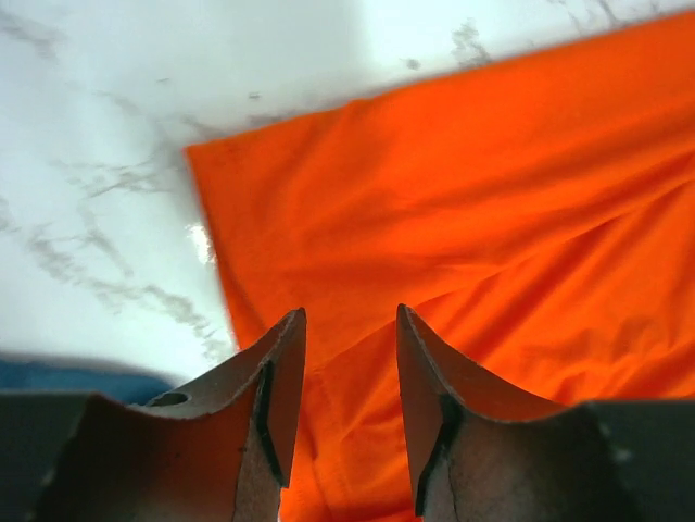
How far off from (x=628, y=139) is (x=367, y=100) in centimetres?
15.5

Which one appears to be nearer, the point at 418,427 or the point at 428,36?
the point at 418,427

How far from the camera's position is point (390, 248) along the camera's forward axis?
226mm

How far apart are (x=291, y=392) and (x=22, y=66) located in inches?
6.91

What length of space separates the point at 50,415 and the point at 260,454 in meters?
0.051

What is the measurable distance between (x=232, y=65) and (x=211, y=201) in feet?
0.204

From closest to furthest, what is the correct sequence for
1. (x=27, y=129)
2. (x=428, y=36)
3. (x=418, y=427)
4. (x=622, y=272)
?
(x=418, y=427) < (x=27, y=129) < (x=428, y=36) < (x=622, y=272)

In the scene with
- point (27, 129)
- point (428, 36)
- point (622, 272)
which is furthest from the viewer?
point (622, 272)

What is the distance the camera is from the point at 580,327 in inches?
10.63

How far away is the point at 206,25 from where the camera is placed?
18.5 cm

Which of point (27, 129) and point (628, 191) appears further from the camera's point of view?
point (628, 191)

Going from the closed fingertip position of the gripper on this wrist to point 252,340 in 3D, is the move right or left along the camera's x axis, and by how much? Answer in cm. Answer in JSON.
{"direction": "left", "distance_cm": 5.1}

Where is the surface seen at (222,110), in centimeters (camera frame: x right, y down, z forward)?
(-6.1, -7.0, 19.5)

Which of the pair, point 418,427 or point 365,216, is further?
point 365,216

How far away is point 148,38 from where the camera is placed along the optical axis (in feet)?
0.593

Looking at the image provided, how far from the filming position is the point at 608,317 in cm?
27.4

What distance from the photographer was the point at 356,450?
0.836 ft

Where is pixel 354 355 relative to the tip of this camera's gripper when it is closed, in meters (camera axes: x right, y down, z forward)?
(0.002, 0.033, 0.089)

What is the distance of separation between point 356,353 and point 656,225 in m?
0.205

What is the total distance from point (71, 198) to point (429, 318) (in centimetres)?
18.9

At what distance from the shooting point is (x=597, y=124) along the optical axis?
0.234 m

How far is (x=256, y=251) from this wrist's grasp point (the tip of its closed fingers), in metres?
0.073

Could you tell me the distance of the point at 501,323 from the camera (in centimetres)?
25.7

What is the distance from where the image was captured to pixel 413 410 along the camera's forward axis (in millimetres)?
106

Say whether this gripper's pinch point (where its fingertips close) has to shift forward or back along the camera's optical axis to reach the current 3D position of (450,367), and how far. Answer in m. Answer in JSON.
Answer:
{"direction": "back", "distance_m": 0.056}

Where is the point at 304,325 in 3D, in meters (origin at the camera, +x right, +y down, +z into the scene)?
(-0.016, 0.020, 0.138)

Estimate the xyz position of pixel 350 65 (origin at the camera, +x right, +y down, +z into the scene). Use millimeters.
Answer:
(-2, -94, 203)
